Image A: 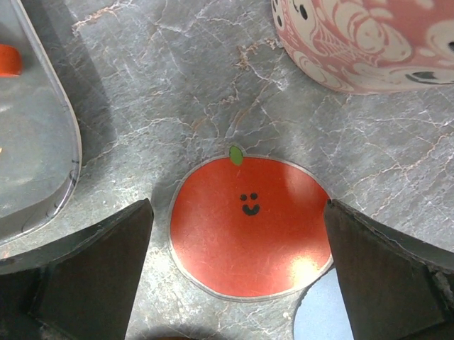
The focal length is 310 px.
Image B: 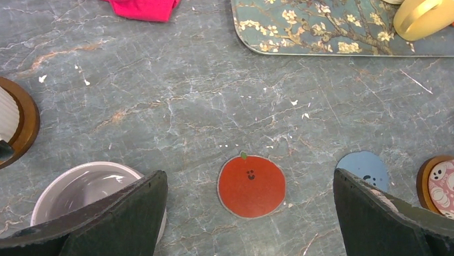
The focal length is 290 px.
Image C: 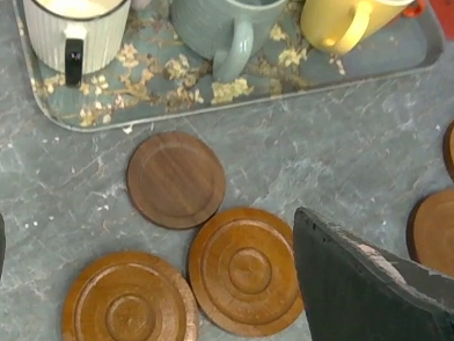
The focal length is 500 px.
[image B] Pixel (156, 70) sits 15.2 inches from the camera.
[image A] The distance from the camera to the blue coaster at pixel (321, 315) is 6.4 inches.
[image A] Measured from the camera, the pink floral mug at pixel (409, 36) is 2.3 inches away.
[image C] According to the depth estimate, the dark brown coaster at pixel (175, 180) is 17.5 inches from the camera.
